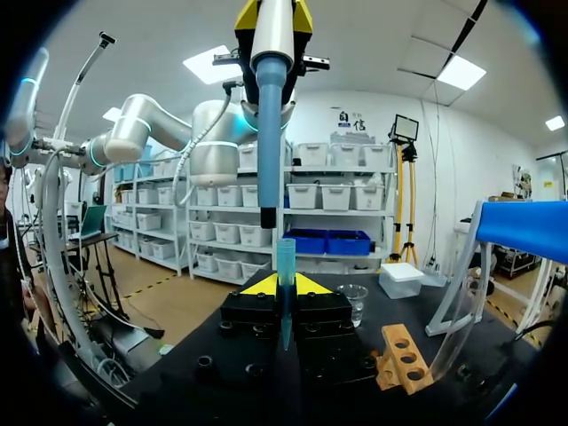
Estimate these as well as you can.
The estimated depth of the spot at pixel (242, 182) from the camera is 2.41 meters.
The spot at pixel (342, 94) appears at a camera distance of 2.20 meters.
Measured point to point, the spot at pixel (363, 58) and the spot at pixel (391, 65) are 0.37 meters apart.
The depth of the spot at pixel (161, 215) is 2.82 meters.
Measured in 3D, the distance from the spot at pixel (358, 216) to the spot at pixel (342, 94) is 1.70 meters.
